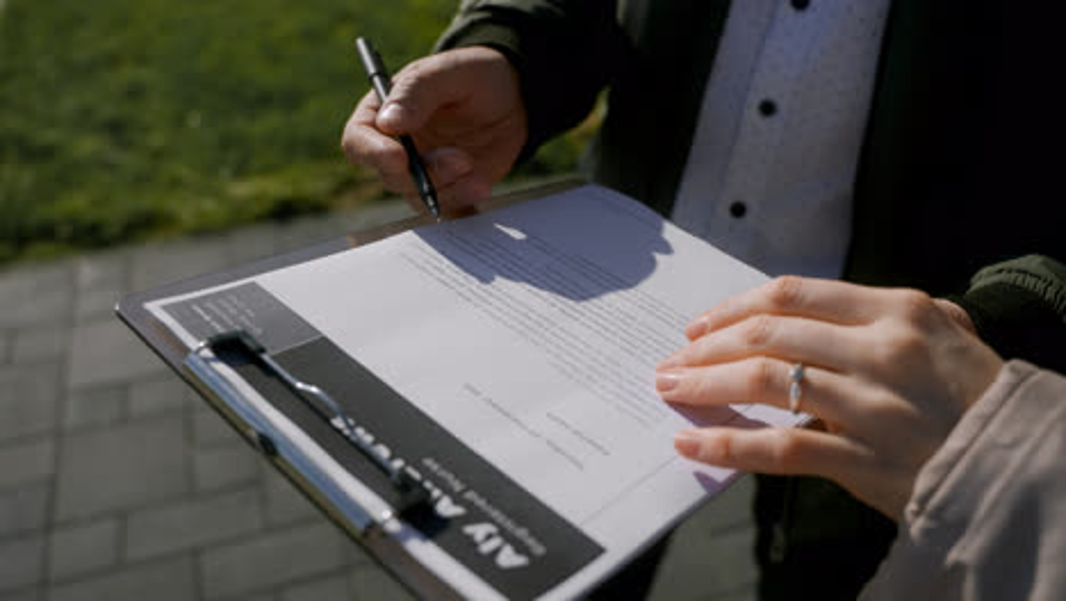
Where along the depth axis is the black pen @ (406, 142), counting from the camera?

77.6 centimetres.

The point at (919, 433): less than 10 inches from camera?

No.

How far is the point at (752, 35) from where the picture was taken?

82.6 centimetres.

